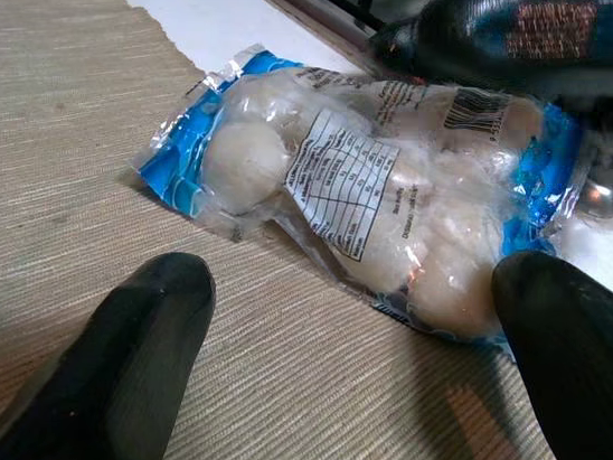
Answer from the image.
how far away is the point at (18, 271) from the camera in this shot
In centimetres, please.
Maybe 10.9 cm.

Looking at this photo, what's the depth of the point at (409, 282), in centimetres?
The depth is 10.9 cm.

please estimate depth for the packet at (368, 205)
In centimetres, please.
Looks like 11.5 cm.

In this picture, how far from the camera is the point at (65, 261), in centimetres?
11.3 cm, roughly.

